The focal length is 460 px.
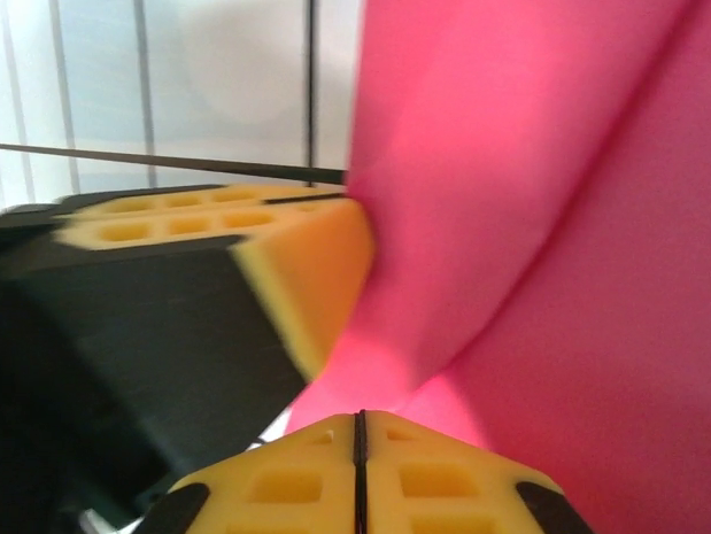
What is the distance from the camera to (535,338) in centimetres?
9.2

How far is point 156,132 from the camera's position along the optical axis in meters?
0.18

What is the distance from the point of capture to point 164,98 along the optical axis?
0.18 metres

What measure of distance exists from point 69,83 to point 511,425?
0.27 meters

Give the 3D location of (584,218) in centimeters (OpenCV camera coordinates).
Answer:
(4.1, -0.9, 8.2)

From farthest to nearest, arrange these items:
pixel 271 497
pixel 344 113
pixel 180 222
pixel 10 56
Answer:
pixel 10 56 > pixel 344 113 > pixel 180 222 > pixel 271 497

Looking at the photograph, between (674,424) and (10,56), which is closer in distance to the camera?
(674,424)

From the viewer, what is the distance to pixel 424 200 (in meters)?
0.10

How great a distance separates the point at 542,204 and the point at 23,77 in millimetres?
350

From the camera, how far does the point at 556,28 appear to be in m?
0.08

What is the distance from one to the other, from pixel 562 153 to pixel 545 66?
1.6 cm

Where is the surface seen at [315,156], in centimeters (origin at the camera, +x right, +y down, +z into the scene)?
(-1.1, -3.0, 12.6)

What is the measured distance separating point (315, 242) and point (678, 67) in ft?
0.22

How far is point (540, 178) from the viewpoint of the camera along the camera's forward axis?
0.274ft

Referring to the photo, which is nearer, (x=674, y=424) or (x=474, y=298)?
(x=674, y=424)

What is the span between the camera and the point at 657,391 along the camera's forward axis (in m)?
0.08

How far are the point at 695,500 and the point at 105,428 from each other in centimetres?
10.7

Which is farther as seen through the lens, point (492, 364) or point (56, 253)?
point (492, 364)

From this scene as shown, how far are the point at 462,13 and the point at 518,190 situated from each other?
3.7 centimetres

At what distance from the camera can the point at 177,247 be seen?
0.257 feet

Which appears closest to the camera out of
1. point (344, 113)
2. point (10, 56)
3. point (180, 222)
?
point (180, 222)

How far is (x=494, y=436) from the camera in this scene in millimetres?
102

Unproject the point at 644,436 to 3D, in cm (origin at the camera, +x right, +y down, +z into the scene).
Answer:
(5.2, 3.1, 8.1)
